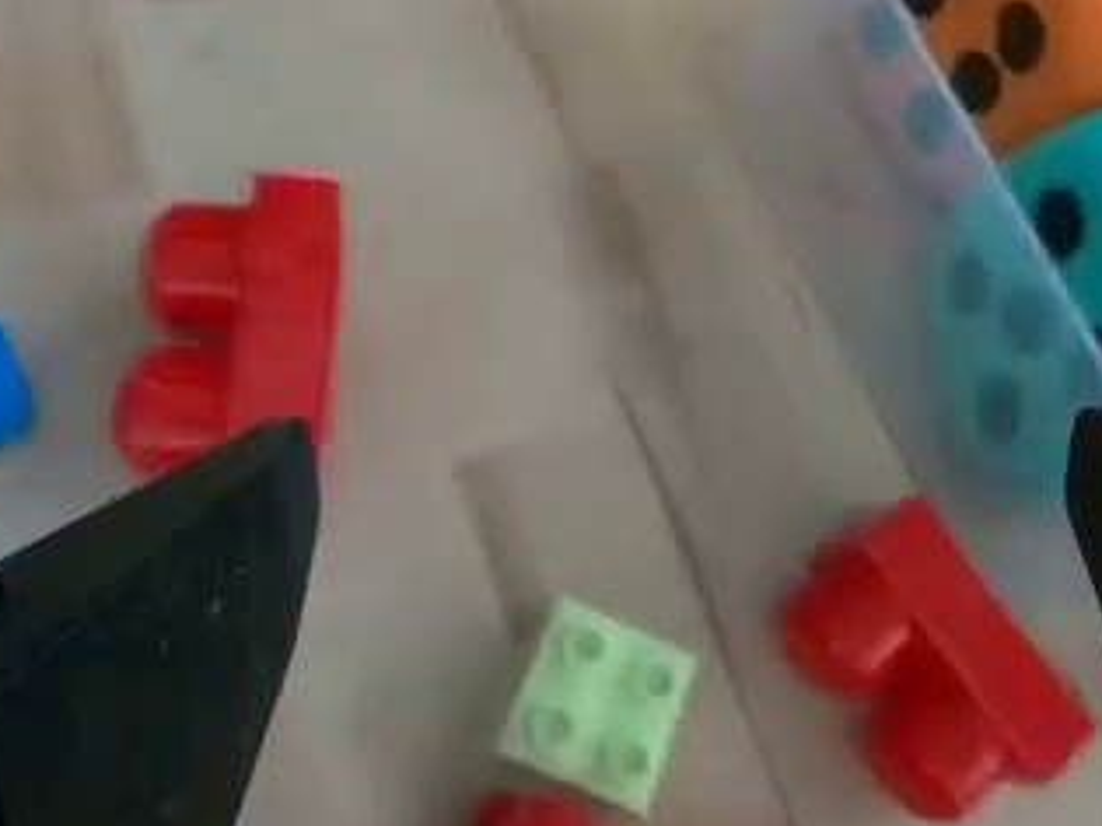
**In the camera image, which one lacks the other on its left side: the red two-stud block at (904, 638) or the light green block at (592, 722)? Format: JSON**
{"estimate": "the light green block"}

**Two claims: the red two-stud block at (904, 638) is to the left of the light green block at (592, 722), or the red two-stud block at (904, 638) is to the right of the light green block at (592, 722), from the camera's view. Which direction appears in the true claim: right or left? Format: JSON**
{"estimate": "right"}

